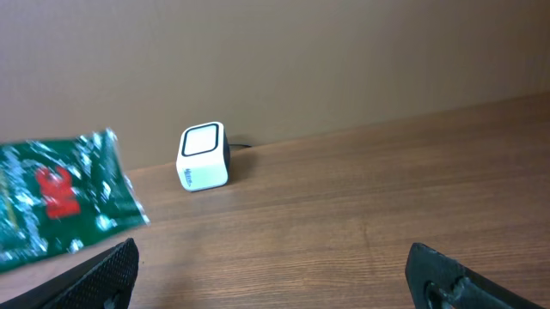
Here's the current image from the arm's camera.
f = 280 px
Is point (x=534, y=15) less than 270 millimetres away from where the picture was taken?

No

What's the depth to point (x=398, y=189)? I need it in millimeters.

394 millimetres

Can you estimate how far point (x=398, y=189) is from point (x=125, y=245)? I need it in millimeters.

380 millimetres

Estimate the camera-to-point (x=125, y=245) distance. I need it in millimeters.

88 millimetres

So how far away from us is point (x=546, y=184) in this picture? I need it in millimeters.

340 millimetres

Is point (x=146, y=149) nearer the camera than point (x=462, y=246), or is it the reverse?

Point (x=462, y=246)

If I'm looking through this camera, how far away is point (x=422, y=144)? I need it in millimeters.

485 millimetres

